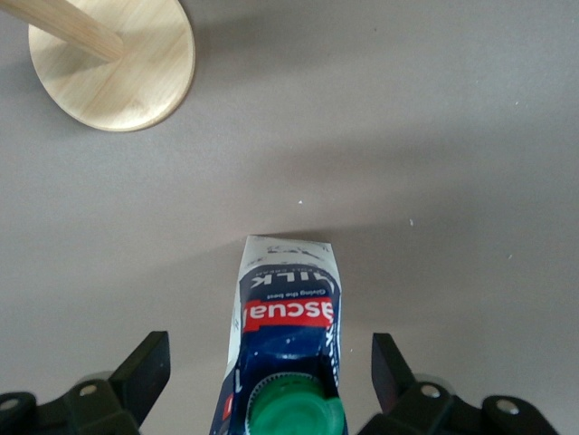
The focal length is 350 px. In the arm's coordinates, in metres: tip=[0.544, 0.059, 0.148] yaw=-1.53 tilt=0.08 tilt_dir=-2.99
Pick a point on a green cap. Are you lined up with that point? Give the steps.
Green cap: at (290, 407)
Where the gripper would land: (270, 354)
Gap right in the picture ≈ 0.009 m
Gap up in the picture ≈ 0.004 m
Picture right, in the arm's axes = (cos(yaw), sin(yaw)) = (cos(-1.53), sin(-1.53)) = (0.041, -0.999)
Picture up, in the arm's axes = (-sin(yaw), cos(yaw)) = (0.999, 0.041)
Move = gap right × picture right + gap up × picture up = 0.009 × (0.041, -0.999) + 0.004 × (0.999, 0.041) = (0.004, -0.009) m
New position = tip + move = (0.544, 0.059) + (0.004, -0.009) = (0.548, 0.050) m
Distance to move = √(0.004² + (-0.009)²) = 0.010 m
Lined up (within 0.02 m)? 0.010 < 0.02, so yes
